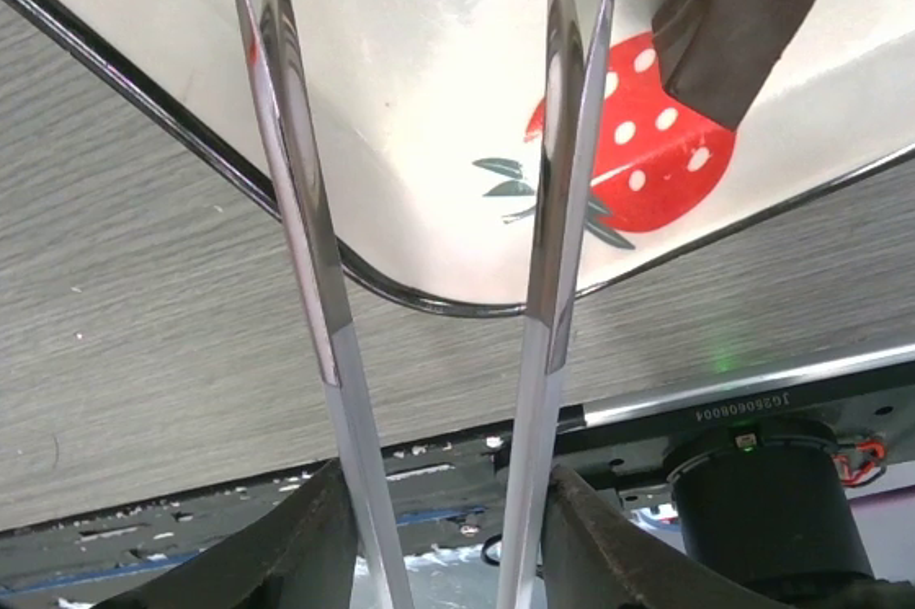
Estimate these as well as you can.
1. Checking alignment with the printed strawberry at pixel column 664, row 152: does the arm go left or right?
Right, that's it.
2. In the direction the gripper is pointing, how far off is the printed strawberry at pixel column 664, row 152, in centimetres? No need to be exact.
About 6 centimetres along the axis.
